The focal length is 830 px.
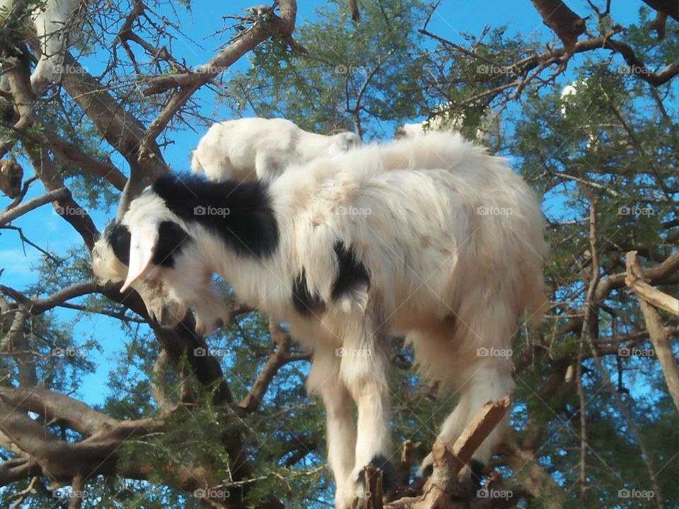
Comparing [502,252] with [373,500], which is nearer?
[373,500]

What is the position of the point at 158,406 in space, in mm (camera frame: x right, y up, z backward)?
(-1338, -1128, -6152)

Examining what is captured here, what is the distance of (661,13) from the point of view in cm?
577

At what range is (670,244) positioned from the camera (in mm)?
5934

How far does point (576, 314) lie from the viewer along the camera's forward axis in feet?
18.2

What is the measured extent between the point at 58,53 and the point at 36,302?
184 cm

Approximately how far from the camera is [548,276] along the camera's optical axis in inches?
241

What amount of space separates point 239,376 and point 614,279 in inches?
123

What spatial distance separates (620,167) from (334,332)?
298 centimetres

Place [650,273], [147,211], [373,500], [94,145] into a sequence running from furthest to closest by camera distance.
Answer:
1. [94,145]
2. [650,273]
3. [147,211]
4. [373,500]

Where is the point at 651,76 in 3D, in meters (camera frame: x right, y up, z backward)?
(2.12, 1.21, -5.65)

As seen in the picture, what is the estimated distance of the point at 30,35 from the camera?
6688mm

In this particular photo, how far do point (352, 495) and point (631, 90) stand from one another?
4004 millimetres

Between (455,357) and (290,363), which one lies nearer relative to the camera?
(455,357)

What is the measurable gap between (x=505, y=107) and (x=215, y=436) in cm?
317

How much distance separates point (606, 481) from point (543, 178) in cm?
240

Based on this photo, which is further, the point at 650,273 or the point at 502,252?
the point at 650,273

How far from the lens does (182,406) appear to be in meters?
5.83

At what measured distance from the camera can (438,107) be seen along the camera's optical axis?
6512mm

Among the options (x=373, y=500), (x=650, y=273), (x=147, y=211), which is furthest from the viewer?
(x=650, y=273)

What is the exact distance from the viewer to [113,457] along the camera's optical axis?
5828mm

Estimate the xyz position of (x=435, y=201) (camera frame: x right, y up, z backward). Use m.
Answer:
(0.52, 0.29, -4.49)

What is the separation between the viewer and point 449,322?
468 centimetres
